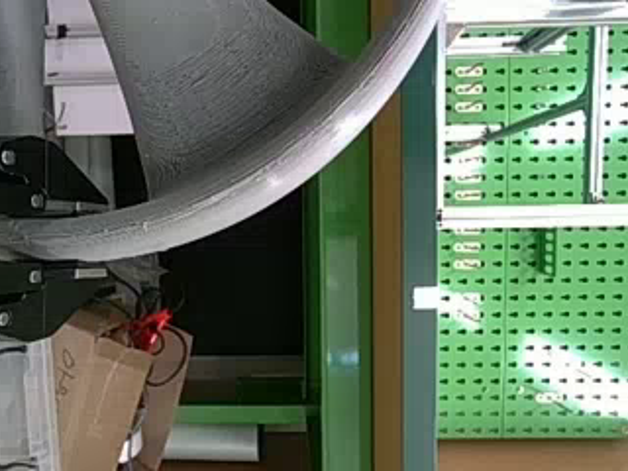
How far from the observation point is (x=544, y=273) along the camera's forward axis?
50.78 inches

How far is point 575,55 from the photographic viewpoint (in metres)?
1.26

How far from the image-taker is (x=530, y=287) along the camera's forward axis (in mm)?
1293

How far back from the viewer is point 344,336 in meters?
0.50

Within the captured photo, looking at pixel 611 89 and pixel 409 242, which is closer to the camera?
pixel 409 242

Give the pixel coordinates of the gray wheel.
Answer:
[271, 181]

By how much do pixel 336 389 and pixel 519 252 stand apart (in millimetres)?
975

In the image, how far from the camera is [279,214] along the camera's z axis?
4.190 feet

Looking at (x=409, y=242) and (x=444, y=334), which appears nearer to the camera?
(x=409, y=242)

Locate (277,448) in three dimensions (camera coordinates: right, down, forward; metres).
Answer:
(-0.112, 0.644, 1.265)

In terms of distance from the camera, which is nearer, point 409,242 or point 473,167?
point 409,242

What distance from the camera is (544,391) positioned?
131.4 cm

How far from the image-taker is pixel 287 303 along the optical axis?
4.303 feet

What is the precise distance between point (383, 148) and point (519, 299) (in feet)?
3.45

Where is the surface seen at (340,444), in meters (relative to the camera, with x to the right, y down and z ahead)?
(0.031, 0.250, 0.507)

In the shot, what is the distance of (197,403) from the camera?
1153mm

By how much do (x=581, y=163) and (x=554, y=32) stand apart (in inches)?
35.87

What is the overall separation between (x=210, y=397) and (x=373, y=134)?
39.90 inches
